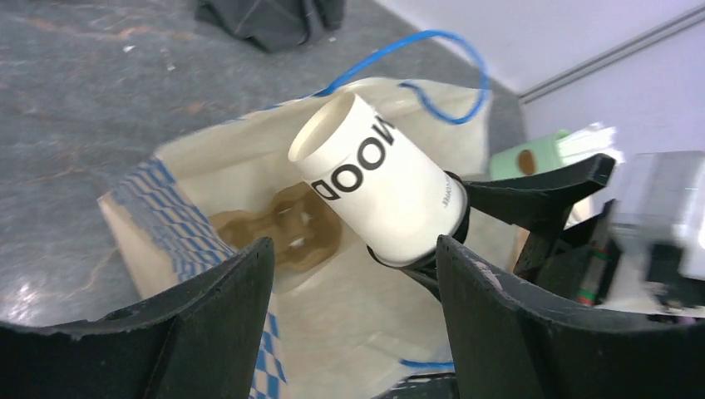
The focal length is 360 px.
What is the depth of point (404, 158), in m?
0.223
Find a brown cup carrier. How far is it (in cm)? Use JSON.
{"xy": [299, 220], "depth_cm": 47.4}
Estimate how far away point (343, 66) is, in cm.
63.4
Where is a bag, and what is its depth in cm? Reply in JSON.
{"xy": [356, 319], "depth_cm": 52.8}
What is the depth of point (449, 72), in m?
0.831
